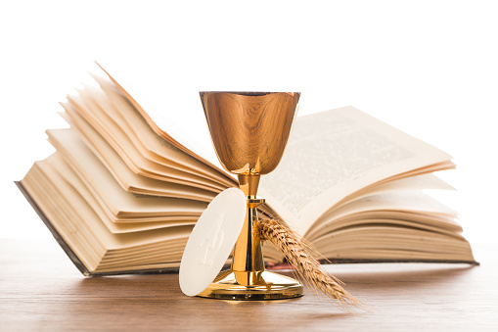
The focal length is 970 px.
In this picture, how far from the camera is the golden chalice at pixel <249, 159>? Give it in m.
approx. 0.791 m
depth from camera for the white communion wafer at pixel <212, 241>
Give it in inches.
approx. 30.2 in
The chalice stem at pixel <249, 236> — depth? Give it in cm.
approx. 79.4 cm
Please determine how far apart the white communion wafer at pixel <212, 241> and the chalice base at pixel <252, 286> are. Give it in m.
approx. 0.050 m
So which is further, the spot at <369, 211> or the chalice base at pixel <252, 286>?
the spot at <369, 211>
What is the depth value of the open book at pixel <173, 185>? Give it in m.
approx. 0.896 m
